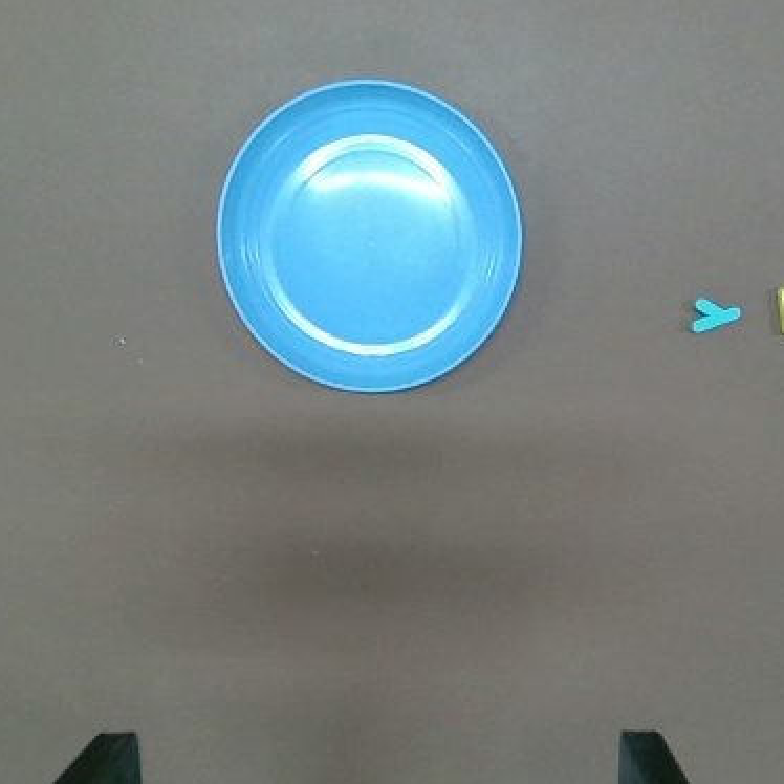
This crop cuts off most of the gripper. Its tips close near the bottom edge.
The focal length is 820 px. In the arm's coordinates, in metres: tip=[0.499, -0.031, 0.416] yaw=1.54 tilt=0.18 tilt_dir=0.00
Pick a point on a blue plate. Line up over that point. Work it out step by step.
Blue plate: at (369, 212)
Spot straight below the gripper: (414, 377)
Offset right in the picture ~ -0.027 m
Offset up in the picture ~ 0.109 m
Picture right, in the arm's axes = (cos(yaw), sin(yaw)) = (cos(1.54), sin(1.54)) = (0.031, 1.000)
Picture up, in the arm's axes = (-sin(yaw), cos(yaw)) = (-1.000, 0.031)
Move = offset right * picture right + offset up * picture up = -0.027 * (0.031, 1.000) + 0.109 * (-1.000, 0.031) = (-0.110, -0.024) m
Target = tip + move = (0.499, -0.031) + (-0.110, -0.024) = (0.389, -0.055) m
Length of the move = sqrt((-0.110)**2 + (-0.024)**2) = 0.113 m
Lined up before the move (within 0.02 m)? 0.113 >= 0.02, so no
